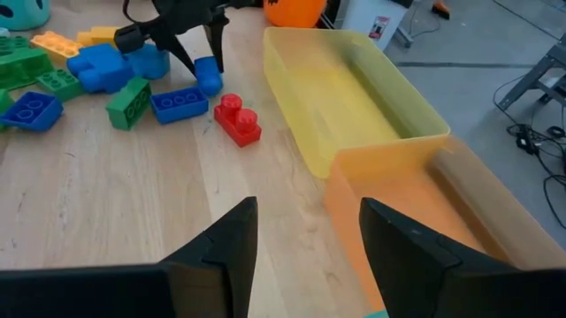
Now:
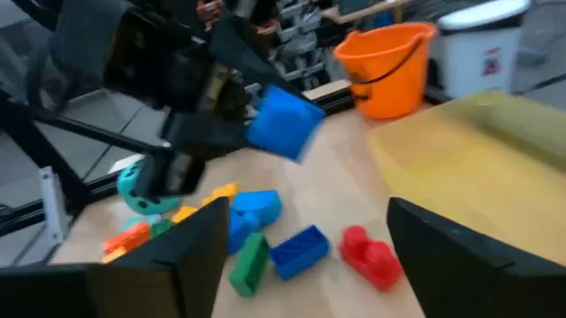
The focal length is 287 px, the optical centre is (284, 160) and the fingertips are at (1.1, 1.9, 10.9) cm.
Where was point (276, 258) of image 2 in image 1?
[157, 103]
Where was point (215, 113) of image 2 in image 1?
out of view
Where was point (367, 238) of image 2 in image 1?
[240, 105]
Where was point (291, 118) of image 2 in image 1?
out of view
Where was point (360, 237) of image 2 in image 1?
[235, 103]
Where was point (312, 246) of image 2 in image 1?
[192, 101]
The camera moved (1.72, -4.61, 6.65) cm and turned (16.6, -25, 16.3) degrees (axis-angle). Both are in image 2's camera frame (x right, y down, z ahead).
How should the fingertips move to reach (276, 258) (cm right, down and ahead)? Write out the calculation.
In image 1: (157, 103)
Lens distortion: small
Corrected for the turn = (157, 103) rotated by (-16.6, 25, -16.3) degrees = (291, 206)
Shift in y = 206 - 258 = -52 px
Pixels from centre = 206 - 160 = 46 px
Depth = (focal length · move down - pixels from centre · move ahead) / shift = (287 · (-4.61) - 46 · 6.65) / (-52) = (-1323.07 - 305.9) / (-52) = -1628.97 / (-52) = 31.3 cm
Right of the camera = (x - centre x) · depth / focal length = (276 - 284) · 31.3 / 287 = -0.9 cm
Down from the camera = (y - centre y) · depth / focal length = (258 - 160) · 31.3 / 287 = 10.7 cm
From the fingertips = (right, down, depth) - fingertips = (-0.9, 10.7, 31.3) - (1.1, 1.9, 10.9) = (-2.0, 8.8, 20.4) cm
Would closing now pinch that exact spot? no
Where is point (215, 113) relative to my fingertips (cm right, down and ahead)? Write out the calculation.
In image 1: out of view, so can't triangulate
Estimated depth ≈ 21.9 cm
Right of the camera = (x - centre x) · depth / focal length = (215 - 284) · 21.9 / 287 = -5.3 cm
Down from the camera = (y - centre y) · depth / focal length = (113 - 160) · 21.9 / 287 = -3.6 cm
From the fingertips = (right, down, depth) - fingertips = (-5.3, -3.6, 21.9) - (1.1, 1.9, 10.9) = (-6.4, -5.5, 11.0) cm
Would closing now pinch that exact spot? no
